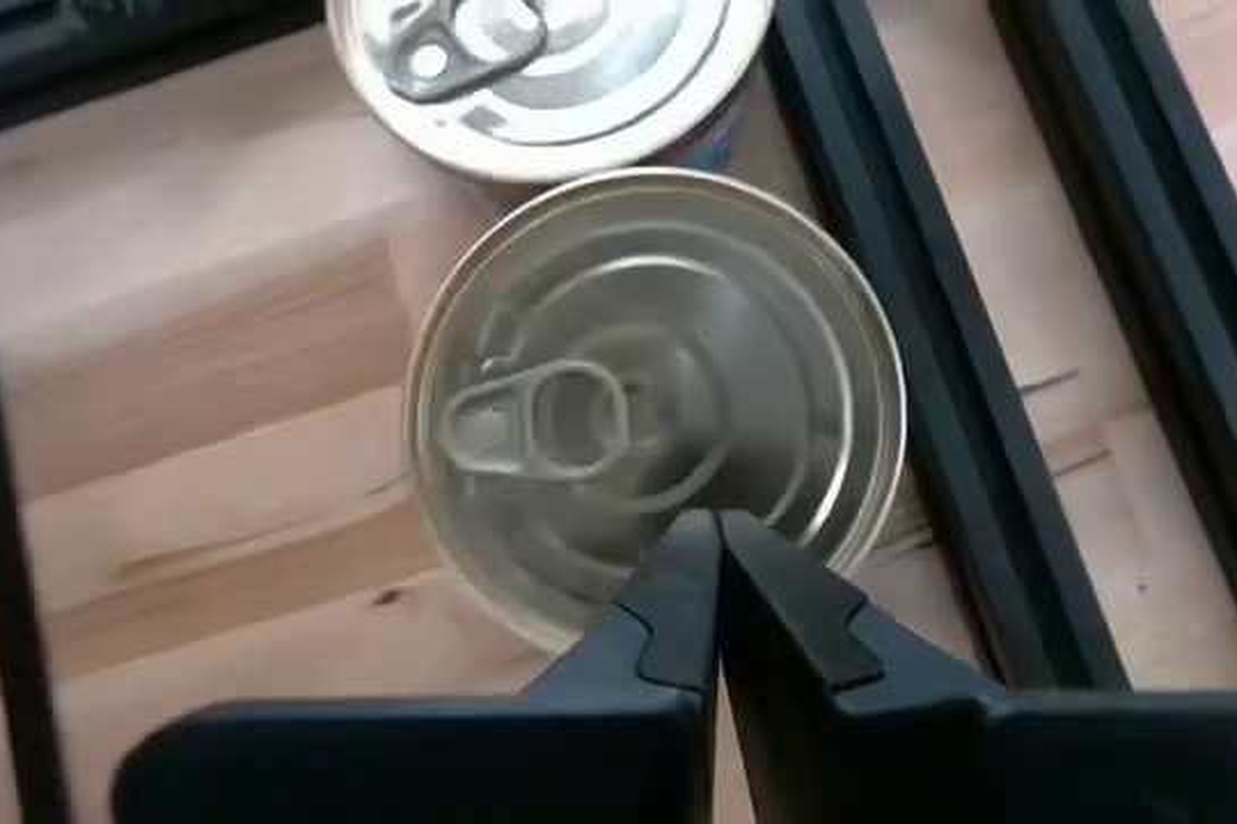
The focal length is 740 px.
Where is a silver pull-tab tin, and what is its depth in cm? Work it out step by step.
Pixel: (651, 399)
Edge pixels: (411, 461), (887, 324)
Span in pixels = √((887 - 411)² + (461 - 324)²) = 495 px
Real span ≈ 8.4 cm
Distance from the camera = focal length · real span / span in pixels = 740 · 8.4 / 495 = 12.6 cm
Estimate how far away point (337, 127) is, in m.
0.19
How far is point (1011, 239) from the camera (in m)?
0.17
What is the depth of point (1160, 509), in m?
0.15
